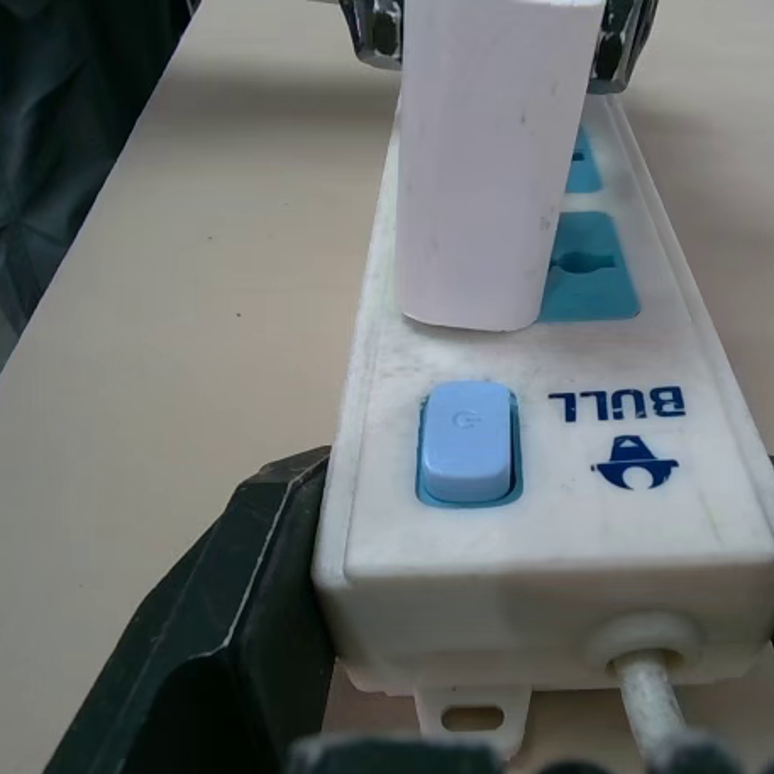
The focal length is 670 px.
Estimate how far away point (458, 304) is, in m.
0.09
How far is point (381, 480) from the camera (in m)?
0.08
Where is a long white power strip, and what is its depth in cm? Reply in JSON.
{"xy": [641, 532], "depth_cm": 7.3}
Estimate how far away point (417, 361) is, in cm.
9.3
